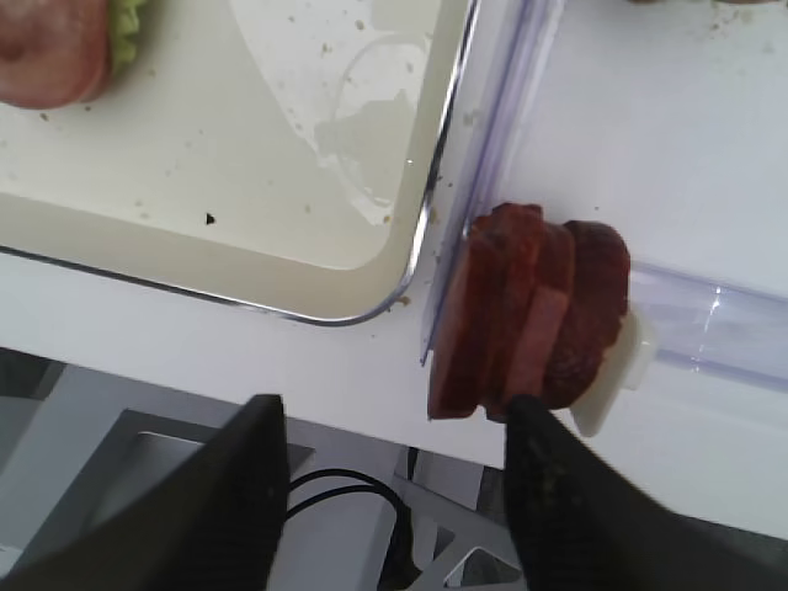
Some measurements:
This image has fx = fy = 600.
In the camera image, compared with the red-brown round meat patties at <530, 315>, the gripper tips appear lower.
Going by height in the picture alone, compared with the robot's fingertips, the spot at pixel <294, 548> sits lower.
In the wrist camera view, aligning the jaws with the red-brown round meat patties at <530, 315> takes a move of 0.03 m to the right and 0.01 m up.
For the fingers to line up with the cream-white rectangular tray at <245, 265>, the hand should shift 0.05 m to the left.
